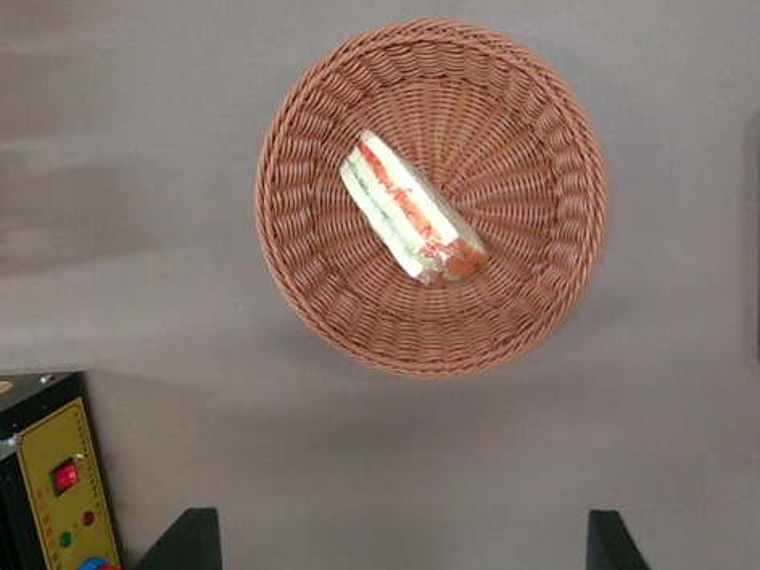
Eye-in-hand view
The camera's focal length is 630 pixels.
**OK, so which way does the round reddish-brown wicker basket at pixel (x=308, y=295) need to be slid to line up with the gripper, left or right in this view?**
right

**So if the sandwich at pixel (x=411, y=214) were to go to where the round reddish-brown wicker basket at pixel (x=308, y=295) is, what's that move in the camera's left/right, up/down and forward/back? Give it in metres. Use signs: + is left and up and forward.**
+0.096, -0.058, +0.079

